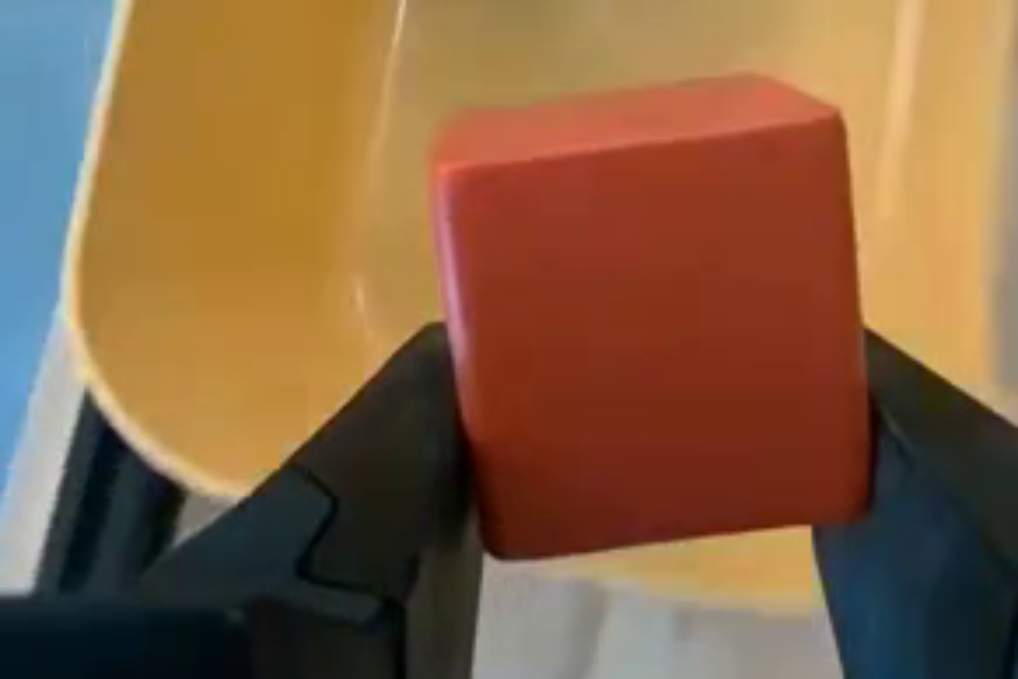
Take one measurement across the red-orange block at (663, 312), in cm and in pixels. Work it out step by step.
True size ≈ 2.9 cm
Endpoints: (453, 339), (855, 289)
Size in pixels = √((855 − 453)² + (339 − 289)²) = 405 px
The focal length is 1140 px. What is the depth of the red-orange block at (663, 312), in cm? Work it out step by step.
Distance from the camera = focal length × true size / size in pixels = 1140 × 2.9 / 405 = 8.2 cm
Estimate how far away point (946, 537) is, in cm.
7.2
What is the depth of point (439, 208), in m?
0.08
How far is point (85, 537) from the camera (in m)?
0.25
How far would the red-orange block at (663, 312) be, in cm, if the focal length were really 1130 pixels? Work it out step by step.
Distance from the camera = focal length × true size / size in pixels = 1130 × 2.9 / 405 = 8.1 cm
